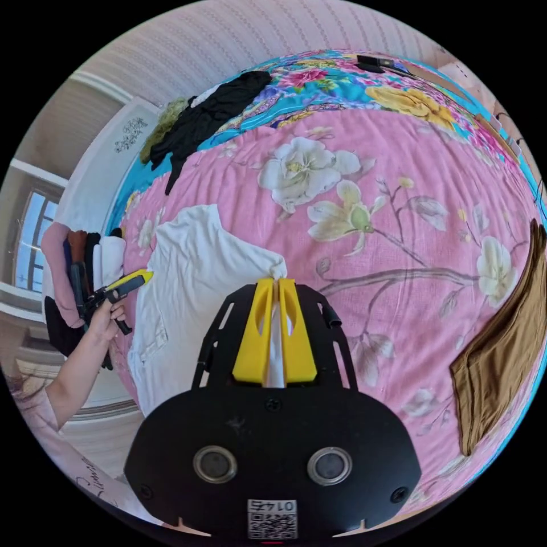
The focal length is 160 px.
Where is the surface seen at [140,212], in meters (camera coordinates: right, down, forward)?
(-0.389, -0.193, 0.345)

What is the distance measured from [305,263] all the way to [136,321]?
1.308 feet

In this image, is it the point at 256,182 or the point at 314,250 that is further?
the point at 256,182

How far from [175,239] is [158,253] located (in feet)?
0.253

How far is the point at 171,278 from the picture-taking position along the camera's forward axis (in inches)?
9.31

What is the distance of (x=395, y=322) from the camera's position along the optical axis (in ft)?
0.341

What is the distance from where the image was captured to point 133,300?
0.994ft

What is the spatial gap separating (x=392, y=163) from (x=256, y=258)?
181 millimetres

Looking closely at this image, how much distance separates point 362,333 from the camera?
116 millimetres

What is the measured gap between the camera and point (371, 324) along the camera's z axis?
113mm

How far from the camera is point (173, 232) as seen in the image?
0.214 meters

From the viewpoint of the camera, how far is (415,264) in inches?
3.94

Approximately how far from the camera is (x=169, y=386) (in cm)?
21.4

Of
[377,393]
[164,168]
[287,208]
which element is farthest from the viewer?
[164,168]

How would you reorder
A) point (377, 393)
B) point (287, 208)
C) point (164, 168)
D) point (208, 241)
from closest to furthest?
point (377, 393), point (287, 208), point (208, 241), point (164, 168)

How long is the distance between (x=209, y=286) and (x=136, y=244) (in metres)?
0.323

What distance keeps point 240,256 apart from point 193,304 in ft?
0.337

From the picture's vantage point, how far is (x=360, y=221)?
121 millimetres

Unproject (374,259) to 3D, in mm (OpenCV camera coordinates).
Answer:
(82, -16, 115)

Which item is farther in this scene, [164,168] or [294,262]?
[164,168]

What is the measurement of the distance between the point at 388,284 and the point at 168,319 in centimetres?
30.7

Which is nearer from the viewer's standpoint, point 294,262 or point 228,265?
point 294,262

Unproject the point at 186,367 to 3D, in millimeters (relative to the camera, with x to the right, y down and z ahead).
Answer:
(-136, 138, 205)
